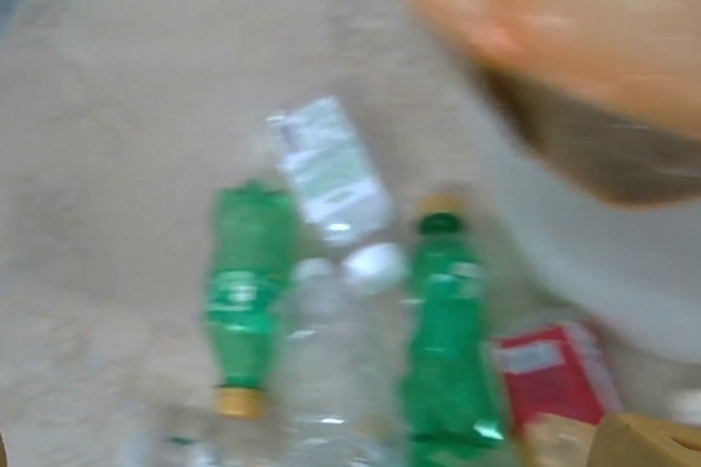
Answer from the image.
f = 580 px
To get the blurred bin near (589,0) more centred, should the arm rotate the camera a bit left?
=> No.
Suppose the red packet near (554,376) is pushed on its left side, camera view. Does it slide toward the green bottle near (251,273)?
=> No.
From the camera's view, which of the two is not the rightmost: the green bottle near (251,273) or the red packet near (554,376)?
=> The green bottle.
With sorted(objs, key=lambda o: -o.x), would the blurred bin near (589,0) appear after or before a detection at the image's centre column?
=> Before.
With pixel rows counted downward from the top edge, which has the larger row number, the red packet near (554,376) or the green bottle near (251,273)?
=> The red packet.
